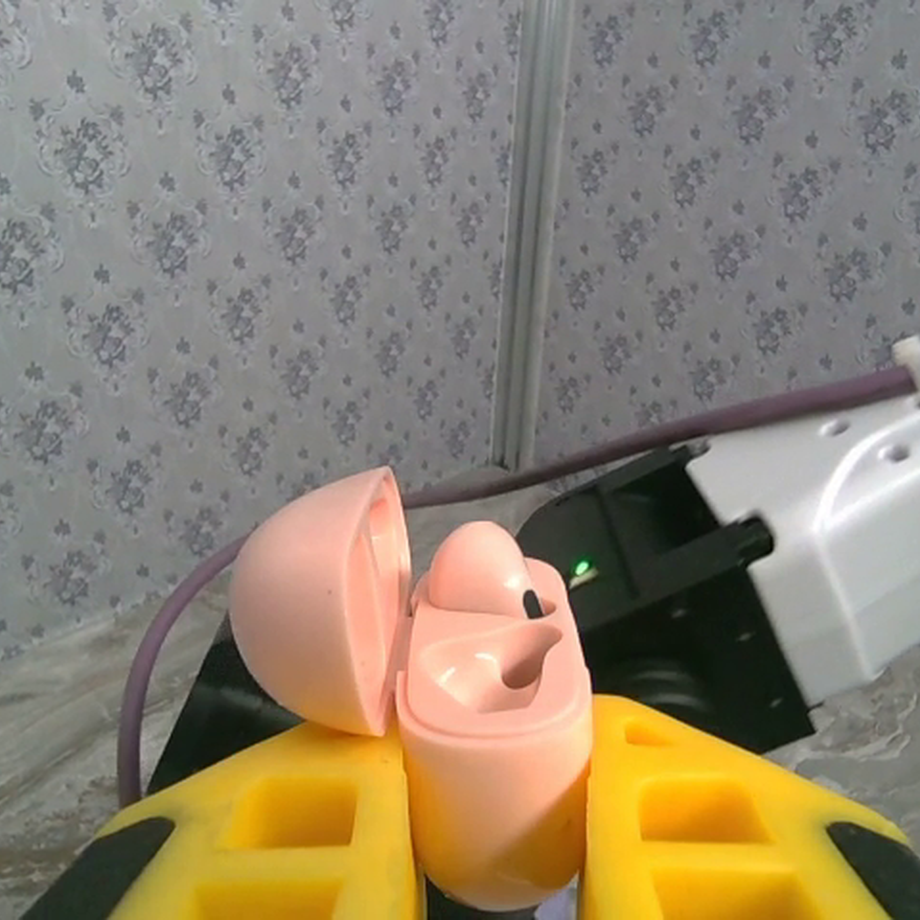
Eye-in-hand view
Question: What's the z-distance of the pink charging case from the camera (millimetres)? Tell me briefly.
Answer: Estimated at 83 mm.

Question: I'd like to know the width of the pale pink earbud near <480, 570>. Give it in millimetres. Answer in a sentence.
Answer: It's about 12 mm across.

Question: Give the depth of the lid relative to the camera. Give it in millimetres. Answer in a sentence.
Answer: Its depth is about 73 mm.

